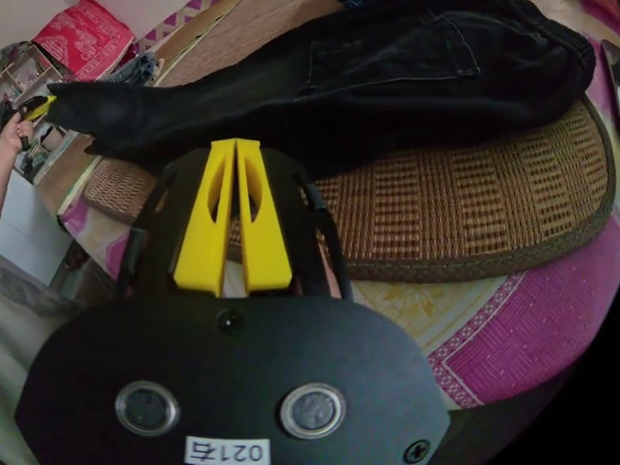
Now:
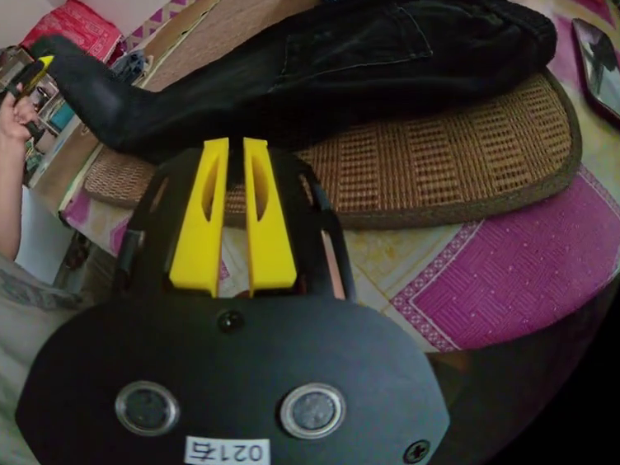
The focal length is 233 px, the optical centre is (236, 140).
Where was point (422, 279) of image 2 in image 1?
[459, 337]
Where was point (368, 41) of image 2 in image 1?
[409, 53]
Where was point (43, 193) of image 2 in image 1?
[44, 192]
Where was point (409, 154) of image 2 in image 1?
[454, 191]
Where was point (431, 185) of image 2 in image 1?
[478, 230]
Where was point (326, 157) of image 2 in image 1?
[358, 190]
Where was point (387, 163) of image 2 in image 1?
[431, 201]
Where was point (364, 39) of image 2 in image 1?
[403, 51]
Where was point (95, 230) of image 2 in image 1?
[91, 241]
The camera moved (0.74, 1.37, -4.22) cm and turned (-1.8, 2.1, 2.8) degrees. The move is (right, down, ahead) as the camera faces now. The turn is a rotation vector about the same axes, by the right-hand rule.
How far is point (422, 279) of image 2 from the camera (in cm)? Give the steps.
Same point in image 1: (459, 337)
Lens distortion: too large to triangulate
Estimated depth ≈ 12.1 cm
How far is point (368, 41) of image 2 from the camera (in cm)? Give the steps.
Same point in image 1: (409, 53)
Lens distortion: too large to triangulate
Estimated depth ≈ 23.2 cm
